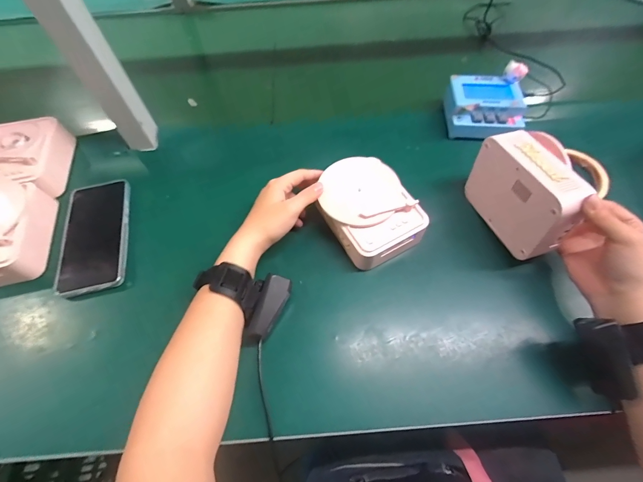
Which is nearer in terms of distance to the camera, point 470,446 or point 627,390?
point 627,390

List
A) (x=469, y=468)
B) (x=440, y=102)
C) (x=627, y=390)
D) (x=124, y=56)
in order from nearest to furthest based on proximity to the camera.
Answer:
(x=627, y=390), (x=469, y=468), (x=440, y=102), (x=124, y=56)

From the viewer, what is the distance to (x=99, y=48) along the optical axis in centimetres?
37.8

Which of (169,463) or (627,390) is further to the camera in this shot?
(627,390)

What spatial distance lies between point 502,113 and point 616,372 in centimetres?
35.7

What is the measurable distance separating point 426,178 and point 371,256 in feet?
1.05

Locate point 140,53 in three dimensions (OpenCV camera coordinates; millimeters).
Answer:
(-437, -451, 761)

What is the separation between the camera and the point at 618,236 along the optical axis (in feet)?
0.95

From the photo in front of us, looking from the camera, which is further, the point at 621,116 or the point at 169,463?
the point at 621,116

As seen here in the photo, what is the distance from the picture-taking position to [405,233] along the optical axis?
368mm

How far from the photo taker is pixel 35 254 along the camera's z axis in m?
0.40

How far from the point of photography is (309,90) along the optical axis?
29.70 inches

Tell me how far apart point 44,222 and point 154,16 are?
1.885 ft

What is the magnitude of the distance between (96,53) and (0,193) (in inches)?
8.46

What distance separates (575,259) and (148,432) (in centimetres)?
43.8

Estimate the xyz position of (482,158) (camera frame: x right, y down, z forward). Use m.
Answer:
(0.196, -0.100, 0.383)

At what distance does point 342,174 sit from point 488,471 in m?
0.42

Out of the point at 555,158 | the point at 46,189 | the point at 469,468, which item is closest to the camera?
the point at 555,158

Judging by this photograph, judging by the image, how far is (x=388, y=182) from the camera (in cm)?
39.5

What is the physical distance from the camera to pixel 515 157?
337 millimetres

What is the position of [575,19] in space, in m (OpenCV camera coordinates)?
(0.704, -0.613, 0.872)

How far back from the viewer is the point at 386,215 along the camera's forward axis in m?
0.38

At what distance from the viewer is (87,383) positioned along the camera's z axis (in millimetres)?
503
